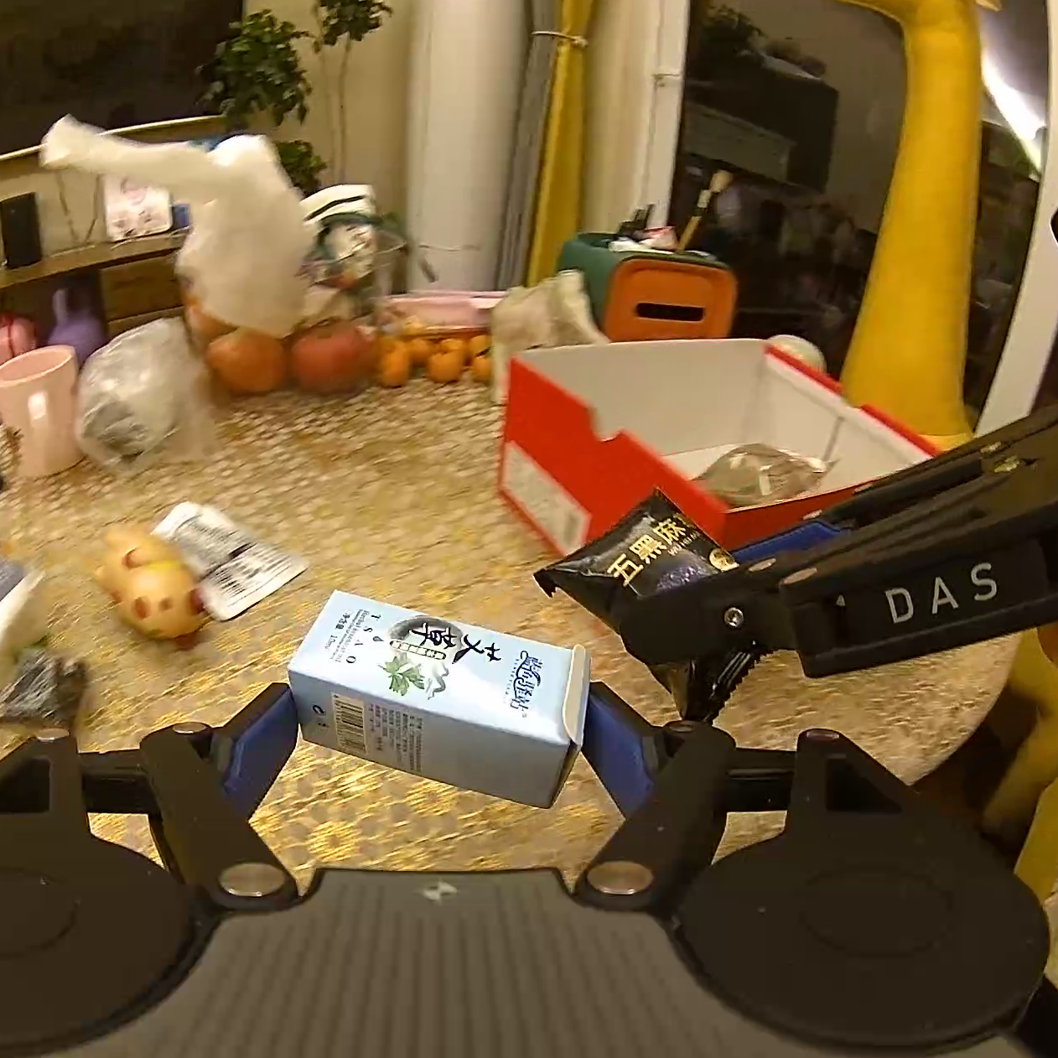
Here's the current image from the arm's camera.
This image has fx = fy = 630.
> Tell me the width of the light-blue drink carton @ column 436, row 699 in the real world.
3.8 cm
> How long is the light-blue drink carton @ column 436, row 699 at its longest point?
6.6 cm
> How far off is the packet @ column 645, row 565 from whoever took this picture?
17.2 cm
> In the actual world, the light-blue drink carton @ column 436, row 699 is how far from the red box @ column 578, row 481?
26.6 cm
